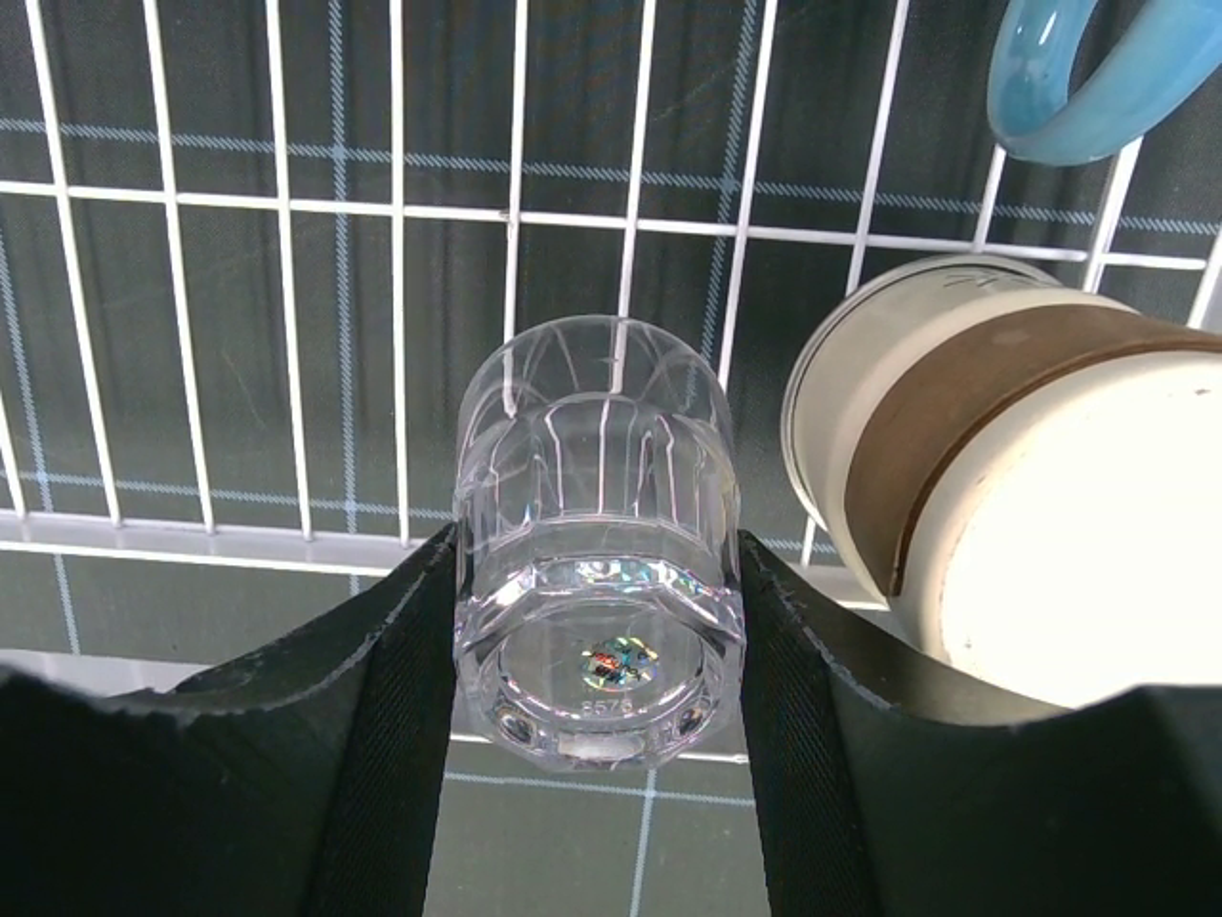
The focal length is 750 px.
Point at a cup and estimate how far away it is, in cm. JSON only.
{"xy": [600, 639], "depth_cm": 11.9}
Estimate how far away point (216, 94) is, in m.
0.203
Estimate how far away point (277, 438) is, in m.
0.238
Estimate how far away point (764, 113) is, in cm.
20.0
